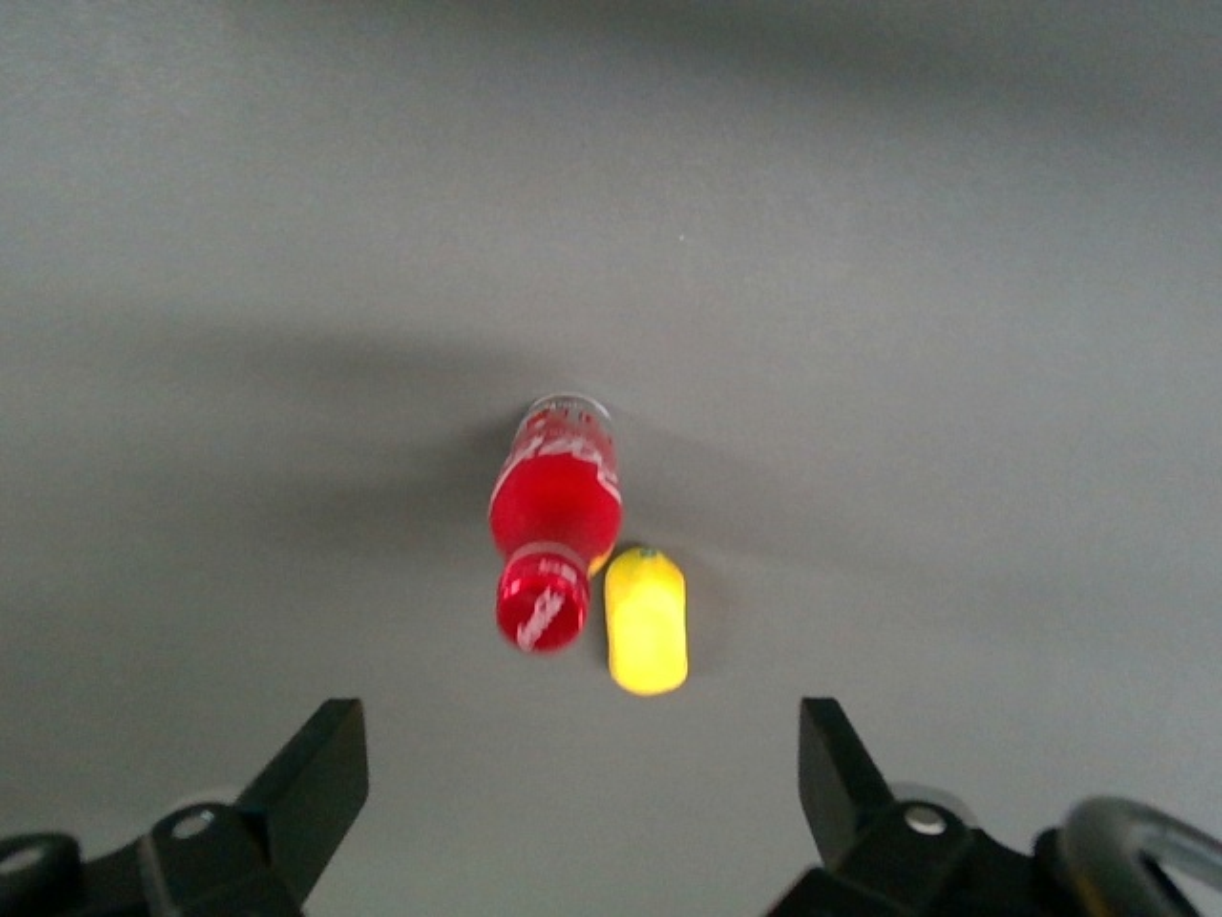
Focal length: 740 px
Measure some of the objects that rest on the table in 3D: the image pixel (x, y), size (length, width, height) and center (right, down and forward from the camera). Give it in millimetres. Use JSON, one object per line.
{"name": "red soda bottle", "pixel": [556, 507], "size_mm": [46, 41, 176], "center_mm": [-21, 10, 297]}
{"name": "yellow toy corn", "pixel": [644, 589], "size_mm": [72, 39, 44], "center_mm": [18, 82, 391]}

